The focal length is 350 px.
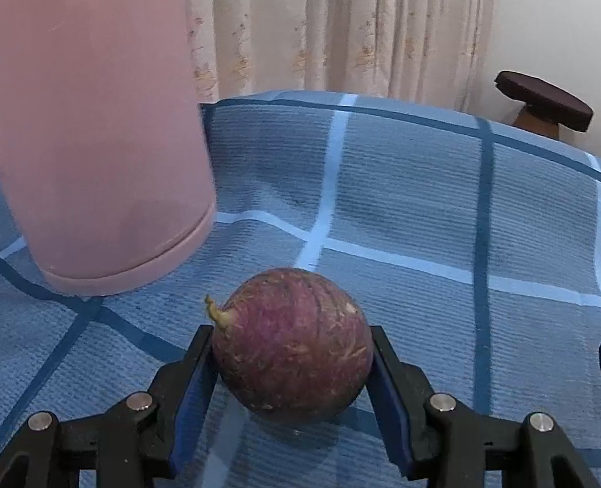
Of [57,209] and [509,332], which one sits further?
[509,332]

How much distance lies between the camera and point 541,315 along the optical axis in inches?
6.62

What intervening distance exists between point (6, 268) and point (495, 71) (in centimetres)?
263.3

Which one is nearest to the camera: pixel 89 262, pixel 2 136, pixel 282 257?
pixel 2 136

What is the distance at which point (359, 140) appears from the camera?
0.728ft

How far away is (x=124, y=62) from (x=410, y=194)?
0.179 m

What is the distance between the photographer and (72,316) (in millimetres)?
161

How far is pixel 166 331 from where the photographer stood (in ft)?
0.520

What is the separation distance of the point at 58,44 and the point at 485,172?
24.6cm

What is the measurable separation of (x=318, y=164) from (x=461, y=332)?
0.455 feet

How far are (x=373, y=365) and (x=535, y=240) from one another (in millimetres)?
169

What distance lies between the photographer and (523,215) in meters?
0.199

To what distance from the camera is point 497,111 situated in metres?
2.075

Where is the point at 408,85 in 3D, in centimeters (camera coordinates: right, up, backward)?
(51.1, 73.6, -146.3)

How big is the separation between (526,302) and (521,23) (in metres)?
2.442

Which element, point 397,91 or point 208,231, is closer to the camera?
point 208,231

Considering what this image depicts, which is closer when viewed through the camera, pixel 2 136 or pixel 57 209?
pixel 2 136

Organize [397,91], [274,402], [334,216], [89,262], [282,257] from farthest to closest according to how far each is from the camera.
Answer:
1. [397,91]
2. [334,216]
3. [282,257]
4. [89,262]
5. [274,402]

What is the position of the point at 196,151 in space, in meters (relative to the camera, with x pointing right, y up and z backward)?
(-0.060, 0.054, -0.193)

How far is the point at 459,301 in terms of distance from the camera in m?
0.180

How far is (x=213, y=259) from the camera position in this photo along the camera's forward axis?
7.71 inches

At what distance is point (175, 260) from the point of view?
190mm

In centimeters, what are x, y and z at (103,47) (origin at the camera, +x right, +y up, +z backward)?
(-8.0, 8.1, -11.0)
